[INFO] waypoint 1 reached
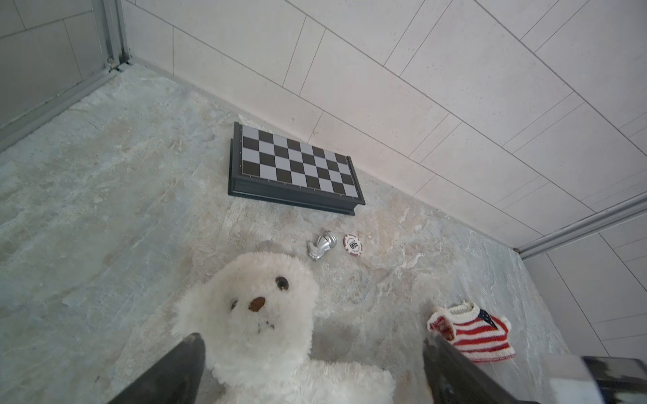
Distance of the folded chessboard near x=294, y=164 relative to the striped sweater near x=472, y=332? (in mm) 444 mm
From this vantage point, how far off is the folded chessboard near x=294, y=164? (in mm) 406 mm
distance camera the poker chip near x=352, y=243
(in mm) 417 mm
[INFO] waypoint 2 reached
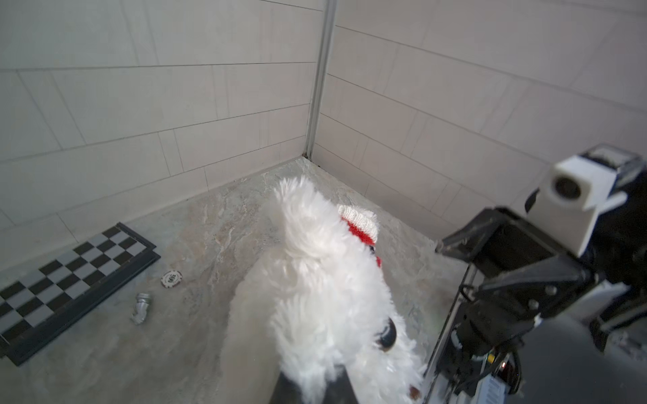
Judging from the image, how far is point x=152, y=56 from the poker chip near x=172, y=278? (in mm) 448 mm
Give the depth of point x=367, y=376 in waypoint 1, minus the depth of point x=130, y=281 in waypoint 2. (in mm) -263 mm
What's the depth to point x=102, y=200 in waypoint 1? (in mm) 273 mm
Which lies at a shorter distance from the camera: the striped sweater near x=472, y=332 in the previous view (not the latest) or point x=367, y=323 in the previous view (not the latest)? point x=367, y=323 in the previous view (not the latest)
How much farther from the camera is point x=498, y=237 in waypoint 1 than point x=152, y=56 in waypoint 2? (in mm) 256 mm
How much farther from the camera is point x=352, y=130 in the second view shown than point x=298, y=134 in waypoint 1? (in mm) 312 mm
